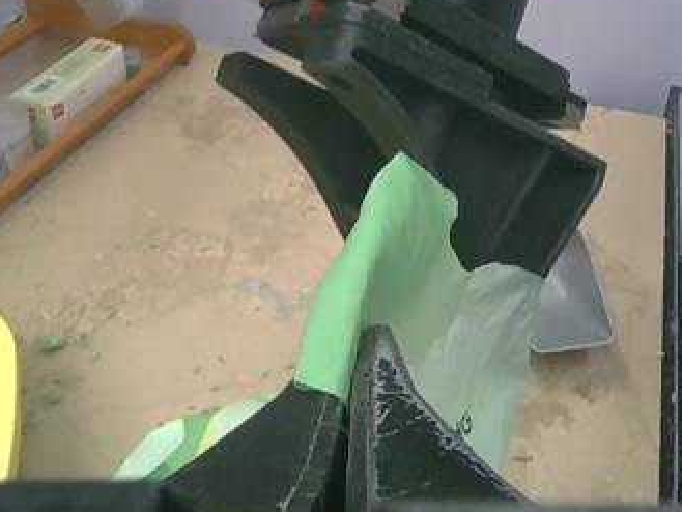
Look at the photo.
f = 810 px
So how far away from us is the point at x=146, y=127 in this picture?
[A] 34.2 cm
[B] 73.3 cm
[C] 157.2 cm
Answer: B
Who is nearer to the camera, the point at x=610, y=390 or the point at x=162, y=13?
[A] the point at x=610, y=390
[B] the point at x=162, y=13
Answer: A
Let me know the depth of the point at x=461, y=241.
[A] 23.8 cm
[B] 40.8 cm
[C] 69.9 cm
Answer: A
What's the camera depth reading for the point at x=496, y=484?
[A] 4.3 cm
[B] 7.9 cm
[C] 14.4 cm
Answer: B
